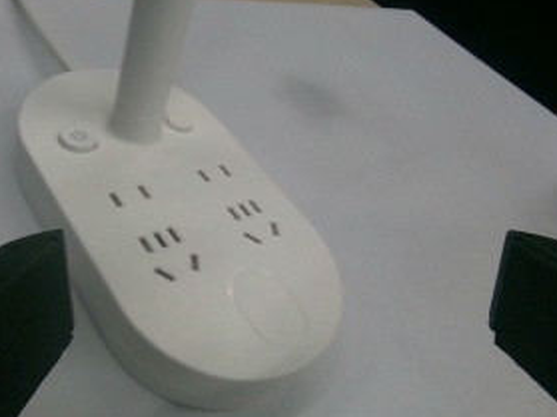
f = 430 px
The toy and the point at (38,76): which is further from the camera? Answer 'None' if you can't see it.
None
How far is the point at (472,310) from where the picture was taken?
263 mm
